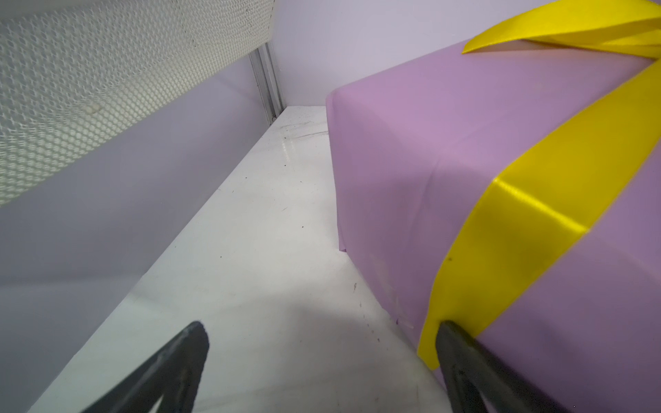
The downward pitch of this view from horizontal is 44 deg.
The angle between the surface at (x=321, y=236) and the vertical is 90 deg.
